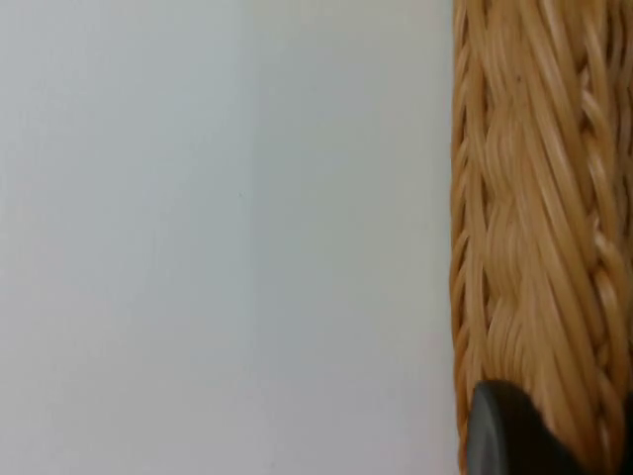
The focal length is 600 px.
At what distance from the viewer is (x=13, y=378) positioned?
0.14 metres

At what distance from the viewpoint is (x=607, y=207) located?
10.3 cm

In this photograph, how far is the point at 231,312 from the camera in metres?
0.16

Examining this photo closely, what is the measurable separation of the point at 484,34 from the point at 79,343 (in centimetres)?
11.6

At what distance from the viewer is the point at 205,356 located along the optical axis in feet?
0.52

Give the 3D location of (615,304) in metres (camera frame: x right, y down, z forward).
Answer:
(0.048, 0.009, 0.100)

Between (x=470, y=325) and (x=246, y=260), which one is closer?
(x=470, y=325)

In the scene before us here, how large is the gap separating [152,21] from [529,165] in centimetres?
10.7

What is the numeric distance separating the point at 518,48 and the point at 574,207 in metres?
0.03

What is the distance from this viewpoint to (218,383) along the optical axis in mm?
159

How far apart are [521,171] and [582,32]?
0.03 metres

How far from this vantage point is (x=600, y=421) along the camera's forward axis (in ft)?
0.32

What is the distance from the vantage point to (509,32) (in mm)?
116

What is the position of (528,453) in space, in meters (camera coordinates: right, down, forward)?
(0.030, 0.030, 0.088)

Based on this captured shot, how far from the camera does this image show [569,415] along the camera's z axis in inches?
3.87

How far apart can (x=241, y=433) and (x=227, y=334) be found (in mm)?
26

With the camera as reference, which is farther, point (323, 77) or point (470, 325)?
point (323, 77)

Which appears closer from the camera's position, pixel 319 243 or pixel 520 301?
pixel 520 301

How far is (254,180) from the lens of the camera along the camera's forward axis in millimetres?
166

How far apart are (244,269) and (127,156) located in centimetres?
4.2

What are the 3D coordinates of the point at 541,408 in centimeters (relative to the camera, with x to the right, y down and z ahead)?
(3.7, 2.6, 10.1)
